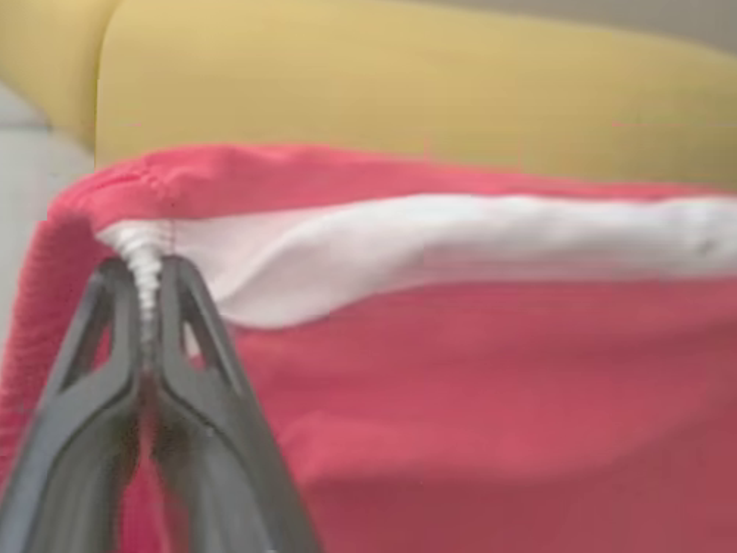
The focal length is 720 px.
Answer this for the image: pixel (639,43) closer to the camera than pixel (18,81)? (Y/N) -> Y
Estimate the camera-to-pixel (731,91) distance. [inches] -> 26.0 in
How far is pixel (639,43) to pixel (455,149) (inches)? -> 6.9 in
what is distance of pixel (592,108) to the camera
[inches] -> 24.2 in
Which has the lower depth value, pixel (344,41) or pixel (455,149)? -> Pixel (455,149)
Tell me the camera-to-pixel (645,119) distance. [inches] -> 23.9 in
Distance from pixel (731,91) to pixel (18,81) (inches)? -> 68.0 in
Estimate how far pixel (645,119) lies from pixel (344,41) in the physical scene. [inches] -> 13.8 in
